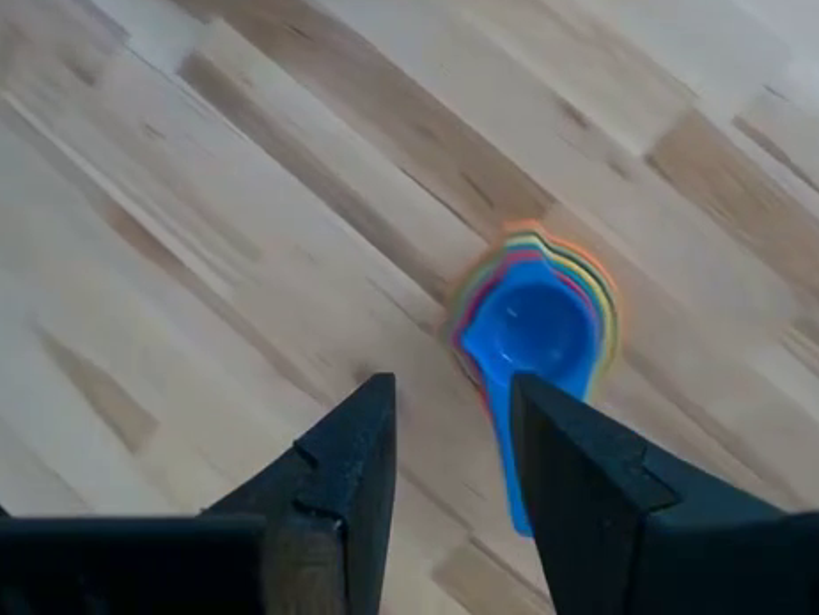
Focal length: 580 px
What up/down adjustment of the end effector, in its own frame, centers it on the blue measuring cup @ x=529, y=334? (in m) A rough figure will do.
down: 0.05
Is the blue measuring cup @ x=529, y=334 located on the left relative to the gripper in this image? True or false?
False
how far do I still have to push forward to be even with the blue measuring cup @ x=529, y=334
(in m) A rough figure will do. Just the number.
0.14
